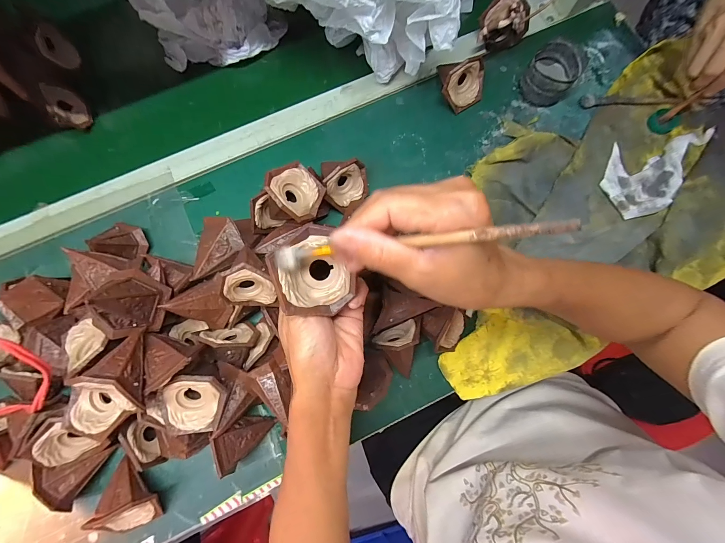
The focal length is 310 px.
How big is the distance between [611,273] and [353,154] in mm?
331

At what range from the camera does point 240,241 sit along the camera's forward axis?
0.35 metres

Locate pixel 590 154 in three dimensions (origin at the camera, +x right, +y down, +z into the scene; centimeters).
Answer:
(31.7, -16.3, 43.5)

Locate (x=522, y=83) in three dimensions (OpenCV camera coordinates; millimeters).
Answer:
(233, -273, 453)

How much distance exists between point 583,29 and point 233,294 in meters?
0.62

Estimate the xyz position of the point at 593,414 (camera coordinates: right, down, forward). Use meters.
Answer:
(0.297, 0.185, 0.402)

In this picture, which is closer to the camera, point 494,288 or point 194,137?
point 494,288

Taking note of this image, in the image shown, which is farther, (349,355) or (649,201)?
(649,201)

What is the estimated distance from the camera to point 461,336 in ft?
1.26

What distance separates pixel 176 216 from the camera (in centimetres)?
41.7

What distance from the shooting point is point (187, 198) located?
42.1cm

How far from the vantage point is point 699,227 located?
1.302ft

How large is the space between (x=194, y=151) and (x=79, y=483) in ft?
1.36

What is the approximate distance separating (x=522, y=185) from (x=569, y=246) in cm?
10.0

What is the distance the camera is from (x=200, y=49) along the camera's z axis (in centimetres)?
44.9

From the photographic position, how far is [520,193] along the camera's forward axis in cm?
41.8

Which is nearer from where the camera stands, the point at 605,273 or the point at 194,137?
the point at 605,273

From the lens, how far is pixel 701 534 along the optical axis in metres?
0.18

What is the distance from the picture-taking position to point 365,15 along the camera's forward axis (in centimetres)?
34.3

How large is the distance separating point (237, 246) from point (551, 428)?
0.43m

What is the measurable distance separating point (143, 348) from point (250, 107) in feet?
1.16

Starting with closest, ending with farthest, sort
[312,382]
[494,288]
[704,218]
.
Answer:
[494,288] → [312,382] → [704,218]

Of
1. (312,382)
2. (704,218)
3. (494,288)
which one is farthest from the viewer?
(704,218)
